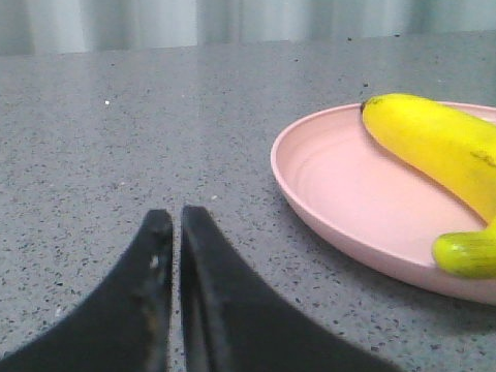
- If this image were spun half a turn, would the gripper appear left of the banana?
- no
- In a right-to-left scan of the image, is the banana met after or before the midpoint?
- before
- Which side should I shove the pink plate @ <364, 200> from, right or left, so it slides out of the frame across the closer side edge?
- left
